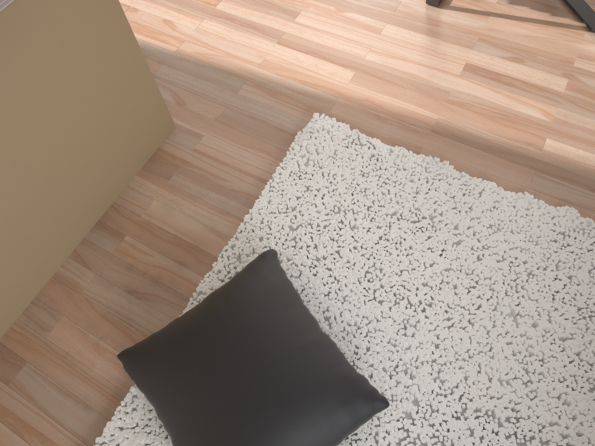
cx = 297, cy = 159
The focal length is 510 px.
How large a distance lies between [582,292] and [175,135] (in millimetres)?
1610

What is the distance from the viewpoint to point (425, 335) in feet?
5.27

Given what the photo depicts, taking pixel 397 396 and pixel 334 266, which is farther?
pixel 334 266

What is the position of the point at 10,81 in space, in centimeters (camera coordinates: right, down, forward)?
(-78, -22, 140)

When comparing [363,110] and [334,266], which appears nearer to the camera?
[334,266]

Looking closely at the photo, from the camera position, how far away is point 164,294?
5.84 feet

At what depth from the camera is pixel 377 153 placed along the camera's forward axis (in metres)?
2.00

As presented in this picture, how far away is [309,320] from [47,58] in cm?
108

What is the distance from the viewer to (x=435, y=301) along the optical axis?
1660 mm

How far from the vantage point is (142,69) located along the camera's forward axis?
186cm

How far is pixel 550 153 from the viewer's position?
198 cm

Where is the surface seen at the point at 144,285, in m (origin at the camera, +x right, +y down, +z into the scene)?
(-0.54, 0.44, 1.80)

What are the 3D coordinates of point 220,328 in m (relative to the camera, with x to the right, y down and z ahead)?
(-0.22, 0.49, 1.48)

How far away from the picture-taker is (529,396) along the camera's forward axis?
4.88 ft

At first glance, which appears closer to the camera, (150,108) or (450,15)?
(150,108)

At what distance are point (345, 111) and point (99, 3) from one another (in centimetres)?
104

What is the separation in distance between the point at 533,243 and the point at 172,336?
4.00 ft

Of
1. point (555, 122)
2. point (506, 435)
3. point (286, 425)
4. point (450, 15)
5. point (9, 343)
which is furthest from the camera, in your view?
point (450, 15)

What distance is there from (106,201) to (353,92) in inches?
43.6

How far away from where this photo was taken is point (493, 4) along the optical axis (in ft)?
8.05

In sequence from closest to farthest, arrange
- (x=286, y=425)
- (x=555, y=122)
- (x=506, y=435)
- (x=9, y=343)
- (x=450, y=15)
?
1. (x=286, y=425)
2. (x=506, y=435)
3. (x=9, y=343)
4. (x=555, y=122)
5. (x=450, y=15)

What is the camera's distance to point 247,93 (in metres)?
2.26

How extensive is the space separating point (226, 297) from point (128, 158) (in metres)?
0.75
